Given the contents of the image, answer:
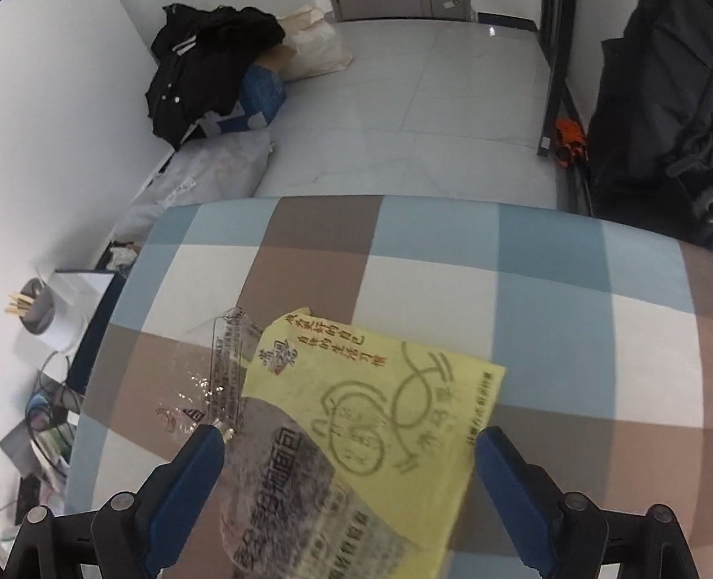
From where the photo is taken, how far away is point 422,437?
0.384ft

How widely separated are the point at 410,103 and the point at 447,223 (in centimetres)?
104.3

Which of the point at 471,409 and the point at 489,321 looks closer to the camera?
the point at 471,409

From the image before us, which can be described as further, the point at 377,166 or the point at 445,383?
the point at 377,166

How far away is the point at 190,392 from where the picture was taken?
15.3cm

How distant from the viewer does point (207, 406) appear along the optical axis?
148 millimetres

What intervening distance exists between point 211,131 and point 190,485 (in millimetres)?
1299

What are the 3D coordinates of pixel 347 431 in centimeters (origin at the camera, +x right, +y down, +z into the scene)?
(-0.3, 5.5, 12.5)

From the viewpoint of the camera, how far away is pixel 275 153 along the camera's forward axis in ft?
3.21

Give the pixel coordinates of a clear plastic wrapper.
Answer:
[224,376]

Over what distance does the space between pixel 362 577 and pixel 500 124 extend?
111.0 cm

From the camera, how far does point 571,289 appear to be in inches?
5.72

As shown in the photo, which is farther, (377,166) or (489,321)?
(377,166)

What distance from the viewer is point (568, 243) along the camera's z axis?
0.16m

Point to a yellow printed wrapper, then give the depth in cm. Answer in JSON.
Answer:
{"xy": [386, 415], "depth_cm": 12.3}

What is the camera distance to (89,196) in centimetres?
73.5

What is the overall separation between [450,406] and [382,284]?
6.8 centimetres

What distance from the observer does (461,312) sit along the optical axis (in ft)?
0.49

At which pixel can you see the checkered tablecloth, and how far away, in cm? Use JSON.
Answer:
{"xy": [554, 303], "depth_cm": 14.4}

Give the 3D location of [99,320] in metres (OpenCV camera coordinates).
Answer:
(-0.489, 0.043, 0.518)
